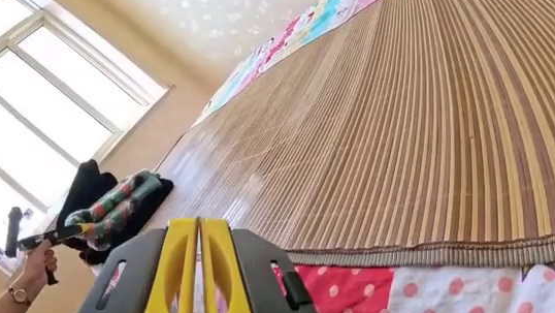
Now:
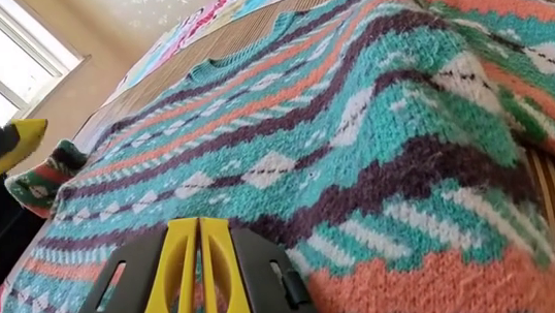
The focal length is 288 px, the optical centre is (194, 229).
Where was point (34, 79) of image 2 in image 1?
[124, 107]
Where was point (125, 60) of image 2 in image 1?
[207, 88]
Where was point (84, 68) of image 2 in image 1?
[169, 97]
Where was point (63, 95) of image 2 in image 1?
[152, 122]
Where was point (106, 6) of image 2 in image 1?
[186, 41]
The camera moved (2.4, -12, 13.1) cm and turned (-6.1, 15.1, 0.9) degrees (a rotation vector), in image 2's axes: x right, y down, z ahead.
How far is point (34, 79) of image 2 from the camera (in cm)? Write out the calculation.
Match in image 1: (124, 107)
Lens distortion: too large to triangulate
Depth ≈ 168.1 cm
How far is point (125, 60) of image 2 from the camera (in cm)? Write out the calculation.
Match in image 1: (207, 88)
Lens distortion: too large to triangulate
Depth ≈ 181.9 cm
